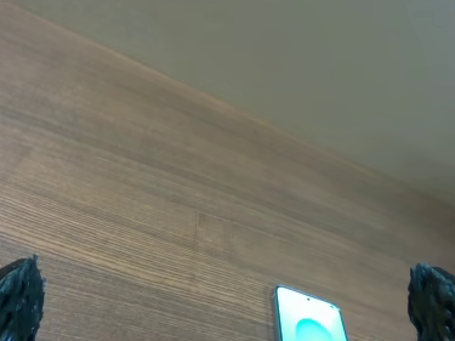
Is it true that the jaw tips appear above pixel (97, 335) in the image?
yes
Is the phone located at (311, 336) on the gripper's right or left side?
right
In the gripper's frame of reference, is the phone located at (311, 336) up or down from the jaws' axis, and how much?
down by 21.0 cm
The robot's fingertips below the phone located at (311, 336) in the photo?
no
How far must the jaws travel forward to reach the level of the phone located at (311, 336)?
14.8 cm
